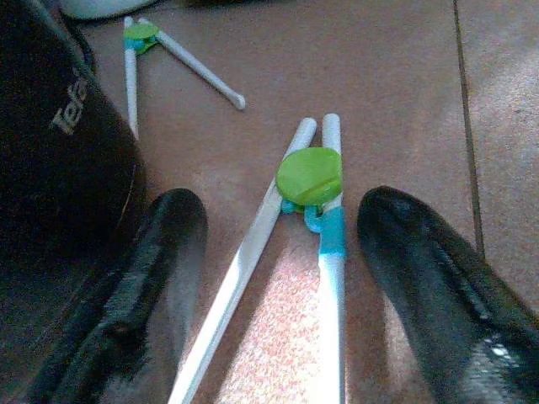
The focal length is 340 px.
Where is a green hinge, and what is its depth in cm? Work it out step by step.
Position in the image: (309, 176)
Endpoints: (275, 178), (342, 178)
Apparent size = 342 - 275 = 67 px
Real size ≈ 2.1 cm
Depth = focal length · real size / apparent size = 340 · 2.1 / 67 = 10.7 cm
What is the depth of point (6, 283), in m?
0.071
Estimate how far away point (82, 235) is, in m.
0.088
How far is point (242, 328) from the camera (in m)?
0.096
